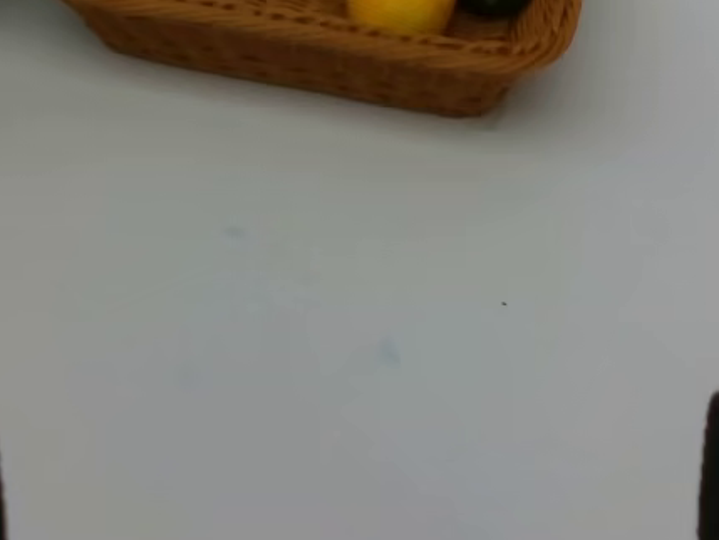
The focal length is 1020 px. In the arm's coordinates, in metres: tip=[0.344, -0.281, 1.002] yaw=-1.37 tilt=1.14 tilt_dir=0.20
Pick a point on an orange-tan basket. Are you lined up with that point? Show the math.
Orange-tan basket: at (287, 54)
Going straight down, the gripper lands: below the picture
Offset right in the picture ≈ -0.007 m
Offset up in the picture ≈ 0.368 m
Picture right, in the arm's axes = (cos(yaw), sin(yaw)) = (cos(-1.37), sin(-1.37)) = (0.199, -0.980)
Picture up, in the arm's axes = (-sin(yaw), cos(yaw)) = (0.980, 0.199)
Move = offset right * picture right + offset up * picture up = -0.007 * (0.199, -0.980) + 0.368 * (0.980, 0.199) = (0.359, 0.080) m
Goal = tip + move = (0.344, -0.281) + (0.359, 0.080) = (0.703, -0.201) m
Distance to move = sqrt(0.359^2 + 0.080^2) = 0.368 m
Lined up (within 0.02 m)? 0.368 >= 0.02, so no
